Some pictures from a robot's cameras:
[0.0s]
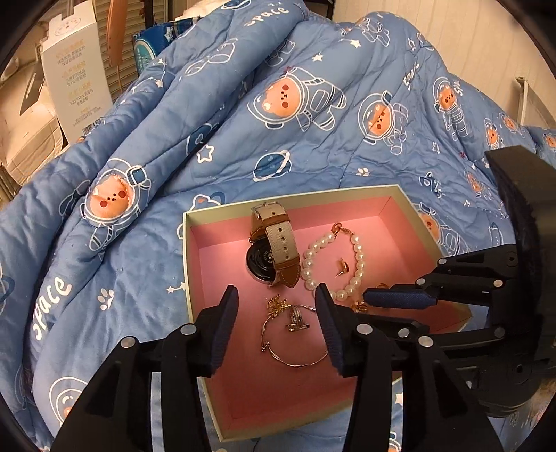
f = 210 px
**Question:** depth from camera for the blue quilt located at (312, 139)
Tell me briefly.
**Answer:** About 24.2cm from the camera.

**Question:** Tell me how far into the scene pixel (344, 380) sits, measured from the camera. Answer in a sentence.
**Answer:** That's 12.8cm.

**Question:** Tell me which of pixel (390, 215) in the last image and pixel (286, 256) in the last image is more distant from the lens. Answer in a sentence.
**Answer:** That's pixel (390, 215) in the last image.

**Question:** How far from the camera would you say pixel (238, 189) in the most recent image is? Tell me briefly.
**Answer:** About 22.0cm.

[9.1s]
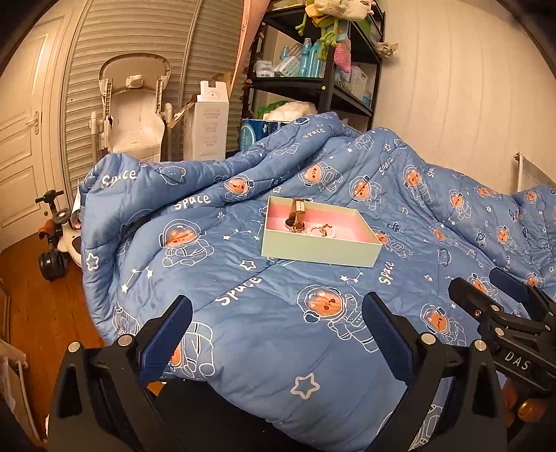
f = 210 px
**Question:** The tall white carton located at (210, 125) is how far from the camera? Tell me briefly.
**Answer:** Close to 60.9cm.

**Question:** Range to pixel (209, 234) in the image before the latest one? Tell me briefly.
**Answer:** 16.8cm or so.

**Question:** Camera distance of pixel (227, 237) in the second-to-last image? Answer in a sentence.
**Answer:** It's 18.0cm away.

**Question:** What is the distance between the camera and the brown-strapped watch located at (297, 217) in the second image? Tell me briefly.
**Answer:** Looks like 40.4cm.

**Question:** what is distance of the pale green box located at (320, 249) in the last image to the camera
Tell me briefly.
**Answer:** Estimated at 33.0cm.

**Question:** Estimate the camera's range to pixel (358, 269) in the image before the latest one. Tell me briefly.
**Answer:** Looks like 17.8cm.

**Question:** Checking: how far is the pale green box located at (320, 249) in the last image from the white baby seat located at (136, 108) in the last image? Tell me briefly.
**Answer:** Approximately 140.5cm.

